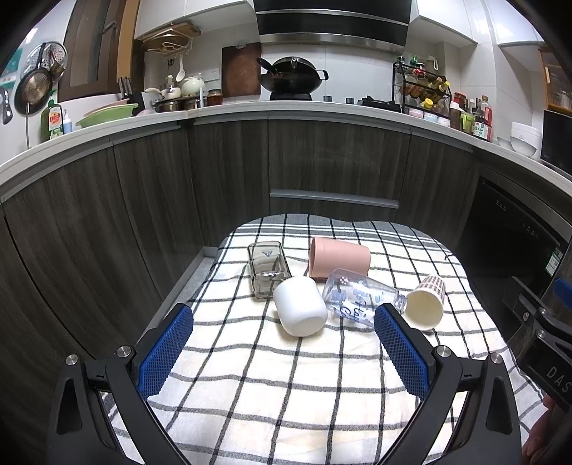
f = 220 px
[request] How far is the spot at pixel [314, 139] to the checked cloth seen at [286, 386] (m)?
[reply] Looks like 0.831 m.
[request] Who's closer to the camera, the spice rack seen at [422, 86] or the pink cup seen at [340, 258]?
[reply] The pink cup is nearer.
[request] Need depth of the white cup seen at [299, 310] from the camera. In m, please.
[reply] About 0.268 m from the camera.
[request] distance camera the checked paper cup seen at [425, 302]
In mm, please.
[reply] Roughly 273 mm.
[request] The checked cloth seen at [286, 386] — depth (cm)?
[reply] 22.7 cm, roughly.
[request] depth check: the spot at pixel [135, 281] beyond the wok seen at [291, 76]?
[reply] no
